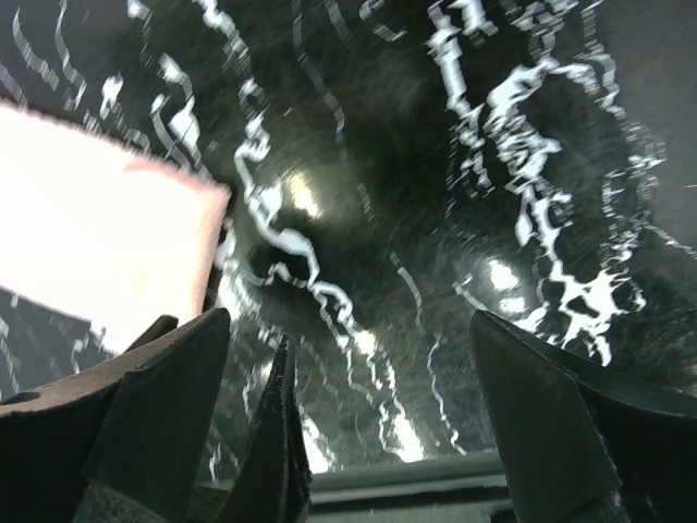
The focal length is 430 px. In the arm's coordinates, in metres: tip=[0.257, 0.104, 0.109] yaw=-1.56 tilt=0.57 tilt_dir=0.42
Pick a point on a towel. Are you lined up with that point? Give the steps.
Towel: pixel (110, 231)
Going straight down, the gripper lands at: (394, 242)
Gap right in the image ≈ -0.168 m
Gap up in the image ≈ 0.003 m
Image right, in the arm's axes = (cos(yaw), sin(yaw)) = (cos(-1.56), sin(-1.56)) = (0.011, -1.000)
Image up, in the arm's axes = (-sin(yaw), cos(yaw)) = (1.000, 0.011)
Move = gap right · image right + gap up · image up = -0.168 · (0.011, -1.000) + 0.003 · (1.000, 0.011) = (0.001, 0.168) m
Target = tip + move = (0.257, 0.104) + (0.001, 0.168) = (0.258, 0.272) m
Distance to move = √(0.001² + 0.168²) = 0.168 m
Lined up (within 0.02 m)? 0.168 ≥ 0.02, so no
